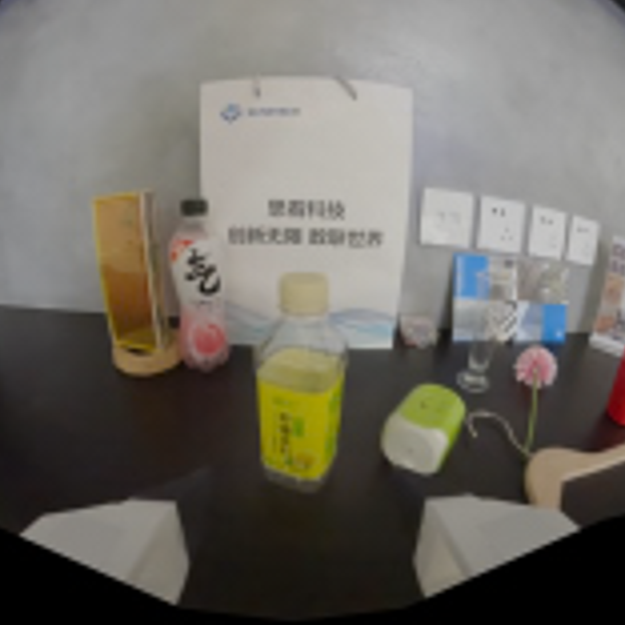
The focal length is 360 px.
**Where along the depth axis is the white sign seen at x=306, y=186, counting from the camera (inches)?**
~15.5in

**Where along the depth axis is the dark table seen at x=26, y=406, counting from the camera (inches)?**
~11.8in

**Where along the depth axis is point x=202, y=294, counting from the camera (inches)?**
~15.0in

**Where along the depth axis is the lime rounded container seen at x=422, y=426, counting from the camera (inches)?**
~10.3in

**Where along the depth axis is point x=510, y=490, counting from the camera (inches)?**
~9.7in

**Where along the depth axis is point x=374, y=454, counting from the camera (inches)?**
~11.9in

